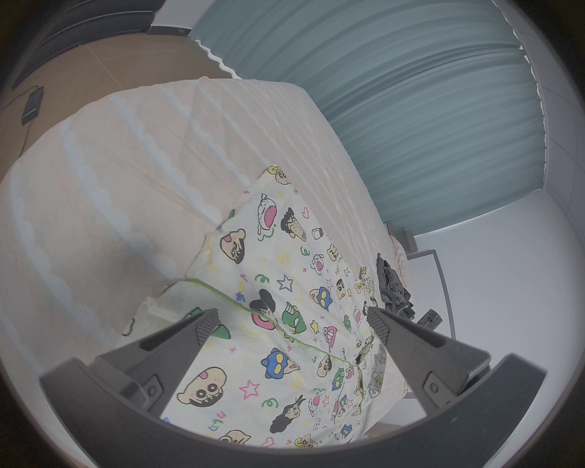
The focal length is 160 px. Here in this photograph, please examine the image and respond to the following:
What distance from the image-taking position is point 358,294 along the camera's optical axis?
40.4 centimetres

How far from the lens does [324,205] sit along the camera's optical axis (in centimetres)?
39.9

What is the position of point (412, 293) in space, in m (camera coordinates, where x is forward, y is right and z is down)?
(1.134, 1.069, 0.531)

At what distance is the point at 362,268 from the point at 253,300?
1.403ft

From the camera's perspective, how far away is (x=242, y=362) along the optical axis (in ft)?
0.42

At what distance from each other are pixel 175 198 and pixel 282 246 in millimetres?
150

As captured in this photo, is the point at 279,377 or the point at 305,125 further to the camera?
the point at 305,125

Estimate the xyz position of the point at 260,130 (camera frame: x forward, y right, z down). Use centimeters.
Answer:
(28.8, -6.4, -21.3)

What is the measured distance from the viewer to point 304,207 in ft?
0.96

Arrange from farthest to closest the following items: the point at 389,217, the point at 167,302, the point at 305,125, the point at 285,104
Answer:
the point at 389,217
the point at 305,125
the point at 285,104
the point at 167,302

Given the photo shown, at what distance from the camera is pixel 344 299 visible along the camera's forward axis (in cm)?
33.3

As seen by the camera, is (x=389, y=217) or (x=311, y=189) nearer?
(x=311, y=189)

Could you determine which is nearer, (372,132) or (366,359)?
(366,359)

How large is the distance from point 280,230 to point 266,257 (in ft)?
0.17

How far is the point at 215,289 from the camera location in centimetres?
12.4

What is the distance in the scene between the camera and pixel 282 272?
0.21 m

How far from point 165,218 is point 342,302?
0.35 m

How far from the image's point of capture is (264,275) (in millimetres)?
188

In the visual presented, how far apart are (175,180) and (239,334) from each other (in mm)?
176

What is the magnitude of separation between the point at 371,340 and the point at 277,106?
0.75m

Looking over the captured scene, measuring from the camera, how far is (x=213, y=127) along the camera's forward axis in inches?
7.80

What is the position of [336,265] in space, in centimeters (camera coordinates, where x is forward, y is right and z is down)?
(34.5, 10.1, 7.1)

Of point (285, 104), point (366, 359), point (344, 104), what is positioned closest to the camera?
point (366, 359)
